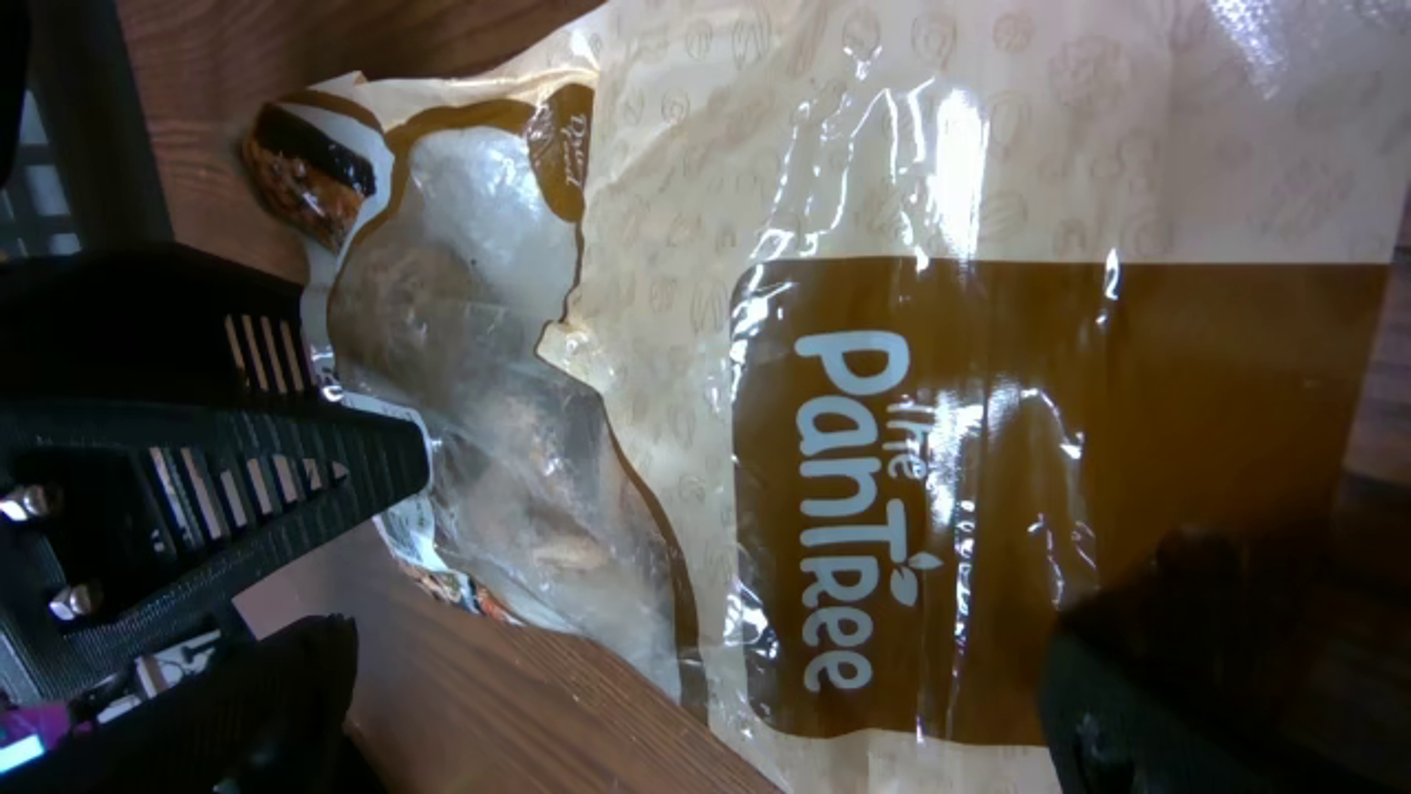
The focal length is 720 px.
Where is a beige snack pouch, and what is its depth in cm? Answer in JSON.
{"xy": [962, 241], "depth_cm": 8.3}
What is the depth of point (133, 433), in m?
0.14
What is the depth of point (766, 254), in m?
0.09
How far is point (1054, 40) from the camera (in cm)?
7.5
